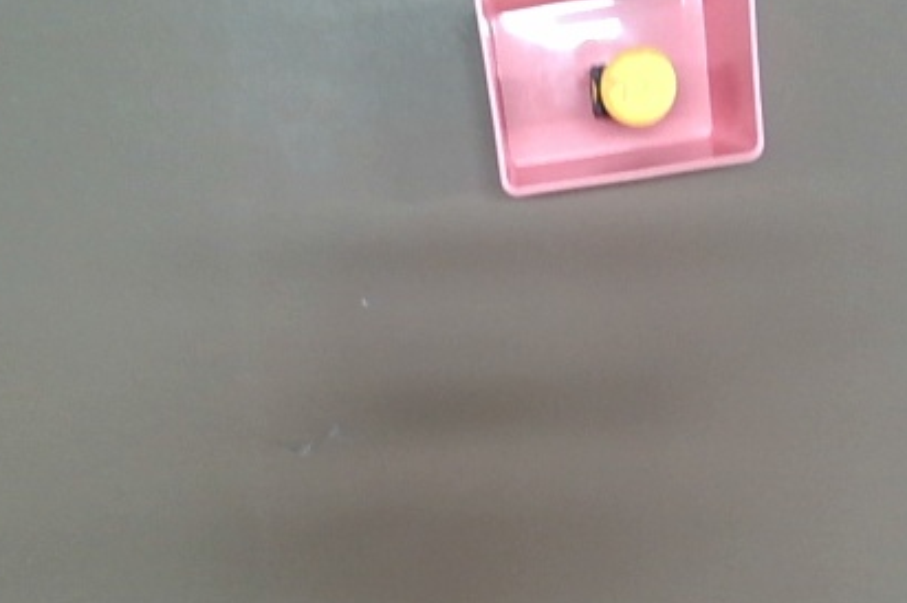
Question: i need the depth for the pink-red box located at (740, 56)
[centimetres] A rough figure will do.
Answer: 46 centimetres

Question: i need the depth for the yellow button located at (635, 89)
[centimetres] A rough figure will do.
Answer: 44 centimetres

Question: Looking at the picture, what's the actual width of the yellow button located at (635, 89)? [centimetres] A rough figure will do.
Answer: 4 centimetres

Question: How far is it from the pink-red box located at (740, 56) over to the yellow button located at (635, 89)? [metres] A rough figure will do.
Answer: 0.07 metres

